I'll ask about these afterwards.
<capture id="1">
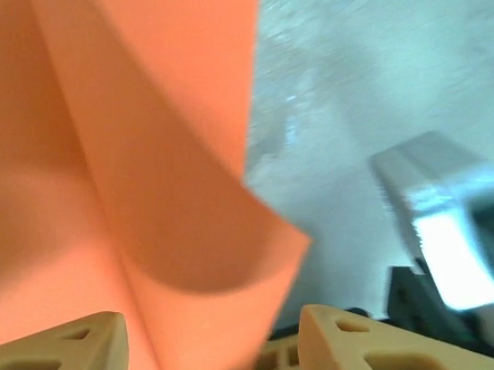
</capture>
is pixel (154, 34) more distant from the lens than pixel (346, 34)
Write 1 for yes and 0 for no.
0

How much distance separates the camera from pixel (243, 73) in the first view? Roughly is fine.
0.13 meters

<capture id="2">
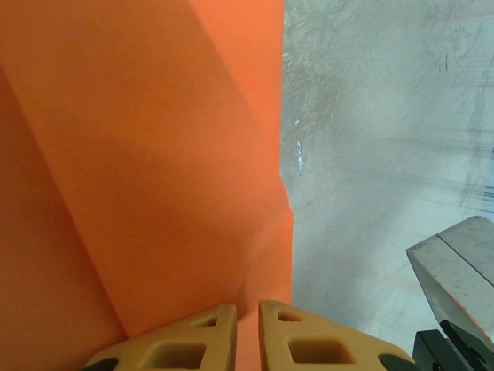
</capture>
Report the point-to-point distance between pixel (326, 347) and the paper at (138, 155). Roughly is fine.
0.05 meters

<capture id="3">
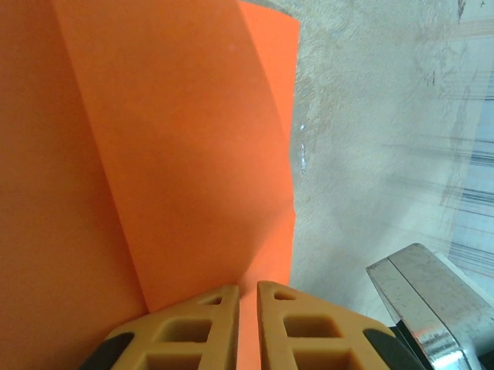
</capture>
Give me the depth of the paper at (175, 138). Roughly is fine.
0.07 meters

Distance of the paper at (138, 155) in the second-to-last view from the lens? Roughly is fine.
0.07 meters

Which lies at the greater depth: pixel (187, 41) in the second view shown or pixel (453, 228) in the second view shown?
Pixel (453, 228) in the second view shown

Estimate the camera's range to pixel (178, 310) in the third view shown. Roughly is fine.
0.07 meters

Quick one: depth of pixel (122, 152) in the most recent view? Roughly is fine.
0.06 meters

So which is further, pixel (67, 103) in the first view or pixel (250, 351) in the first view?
Pixel (250, 351) in the first view

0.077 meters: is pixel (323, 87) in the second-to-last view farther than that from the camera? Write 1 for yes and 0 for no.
1

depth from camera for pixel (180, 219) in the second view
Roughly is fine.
0.07 meters

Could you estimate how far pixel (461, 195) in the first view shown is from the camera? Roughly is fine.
0.11 meters

